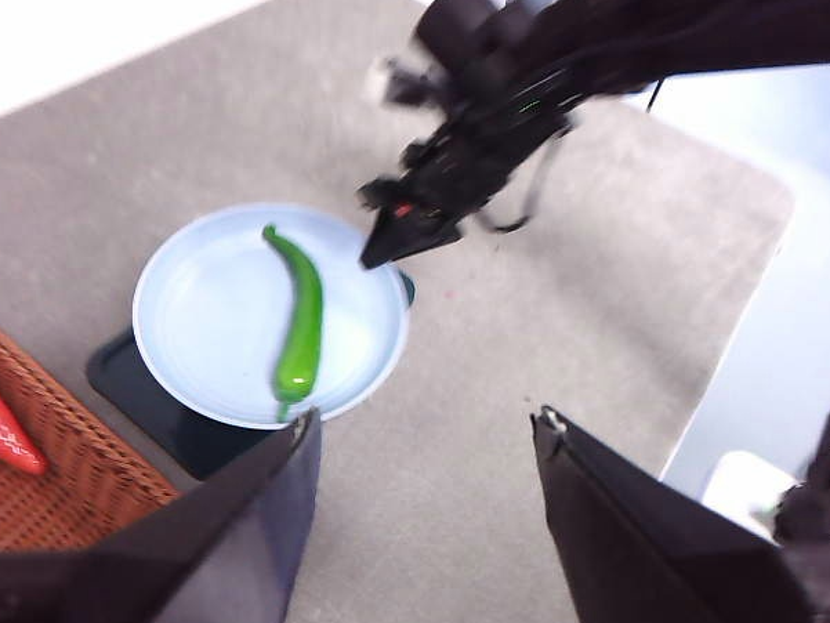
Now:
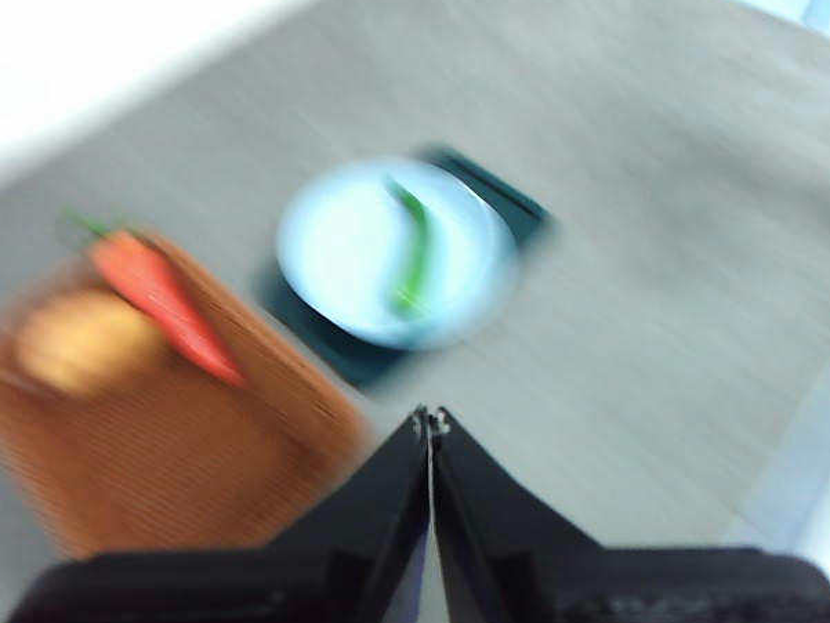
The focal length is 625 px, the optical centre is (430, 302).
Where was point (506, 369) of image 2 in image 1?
[374, 451]
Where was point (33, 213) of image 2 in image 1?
out of view
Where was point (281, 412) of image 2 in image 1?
[118, 515]
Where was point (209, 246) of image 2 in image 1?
[41, 320]
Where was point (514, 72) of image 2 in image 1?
[384, 142]
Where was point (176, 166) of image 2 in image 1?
[7, 228]
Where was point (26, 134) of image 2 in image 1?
out of view
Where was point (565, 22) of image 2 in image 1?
hidden
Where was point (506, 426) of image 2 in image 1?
[374, 513]
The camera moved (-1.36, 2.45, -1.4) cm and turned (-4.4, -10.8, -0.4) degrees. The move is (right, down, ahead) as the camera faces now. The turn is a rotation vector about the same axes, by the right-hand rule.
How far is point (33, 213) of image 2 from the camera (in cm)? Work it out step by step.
In image 1: out of view, so can't triangulate
Depth ≈ 64.9 cm
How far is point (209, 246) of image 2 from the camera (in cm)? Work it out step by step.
In image 1: (41, 320)
Lens distortion: small
Corrected for the turn = (41, 320) rotated by (4.4, 10.8, 0.4) degrees = (189, 270)
Disparity in y = 270 - 246 = 24 px
Pixels from centre = 270 - 302 = -32 px
Depth = (focal length * move down - pixels from centre * move ahead) / disparity = (625 * 2.45 - (-32) * (-1.4)) / 24 = (1531.25 - 44.8) / 24 = 1486.45 / 24 = 61.9 cm
